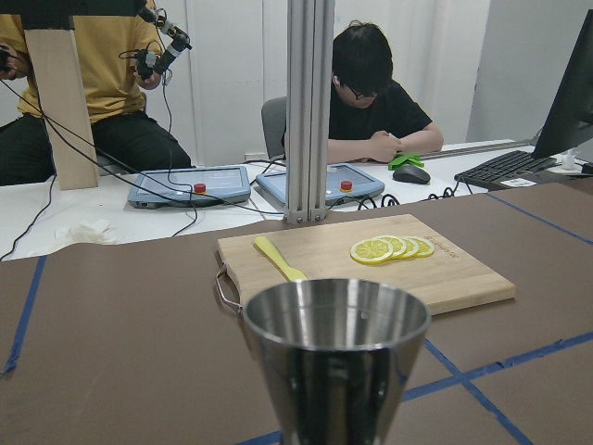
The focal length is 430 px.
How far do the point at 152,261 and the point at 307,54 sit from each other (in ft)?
1.198

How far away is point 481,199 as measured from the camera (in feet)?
2.769

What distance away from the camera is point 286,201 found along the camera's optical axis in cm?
70.5

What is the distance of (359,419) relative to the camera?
10.1 centimetres

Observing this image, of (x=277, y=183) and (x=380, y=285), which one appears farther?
(x=277, y=183)

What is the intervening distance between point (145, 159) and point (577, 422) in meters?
1.322

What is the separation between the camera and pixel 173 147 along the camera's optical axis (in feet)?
4.688

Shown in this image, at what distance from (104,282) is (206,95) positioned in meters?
2.067

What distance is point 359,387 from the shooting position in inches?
3.77

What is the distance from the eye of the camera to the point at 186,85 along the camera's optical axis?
2.381 m

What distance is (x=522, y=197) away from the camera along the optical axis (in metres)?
0.858

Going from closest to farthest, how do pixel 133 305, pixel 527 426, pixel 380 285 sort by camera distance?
1. pixel 380 285
2. pixel 527 426
3. pixel 133 305

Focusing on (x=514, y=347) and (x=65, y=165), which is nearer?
(x=514, y=347)

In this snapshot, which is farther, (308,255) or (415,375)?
(308,255)

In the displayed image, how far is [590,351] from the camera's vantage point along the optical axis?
0.445m

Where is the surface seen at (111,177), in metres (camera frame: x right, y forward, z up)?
(-0.535, 1.245, 0.137)

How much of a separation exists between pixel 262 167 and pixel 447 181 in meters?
0.552

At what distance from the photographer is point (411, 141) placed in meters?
1.477

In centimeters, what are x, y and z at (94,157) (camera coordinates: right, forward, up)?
(-54.6, 116.0, 18.3)

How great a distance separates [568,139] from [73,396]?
1161 mm

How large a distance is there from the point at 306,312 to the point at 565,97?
40.87 inches

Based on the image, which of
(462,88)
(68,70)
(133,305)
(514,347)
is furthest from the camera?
(462,88)

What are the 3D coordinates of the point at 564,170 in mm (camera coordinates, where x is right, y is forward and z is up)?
(851, 1366, 174)
